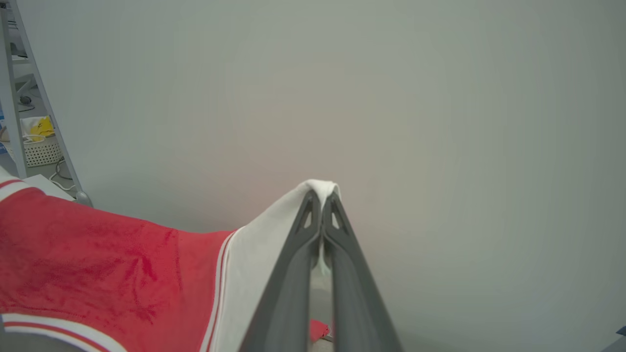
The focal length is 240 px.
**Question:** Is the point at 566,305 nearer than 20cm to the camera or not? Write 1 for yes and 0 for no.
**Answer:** 0

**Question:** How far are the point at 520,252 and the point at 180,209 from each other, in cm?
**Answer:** 59.7cm

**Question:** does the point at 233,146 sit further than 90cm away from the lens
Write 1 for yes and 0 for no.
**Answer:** 0

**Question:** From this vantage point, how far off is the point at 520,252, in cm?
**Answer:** 33.7cm

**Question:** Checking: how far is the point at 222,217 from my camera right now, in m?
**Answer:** 0.471m

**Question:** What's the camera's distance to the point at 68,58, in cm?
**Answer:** 41.3cm

